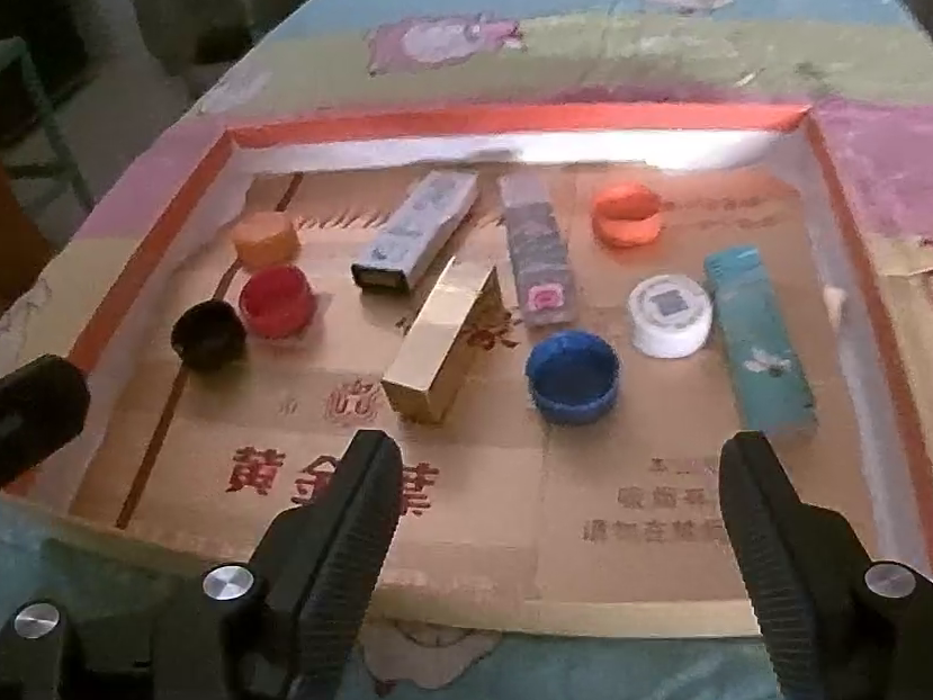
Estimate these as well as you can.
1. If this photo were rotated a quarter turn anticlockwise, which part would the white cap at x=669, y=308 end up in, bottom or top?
Top
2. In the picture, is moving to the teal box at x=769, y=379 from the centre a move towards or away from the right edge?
Towards
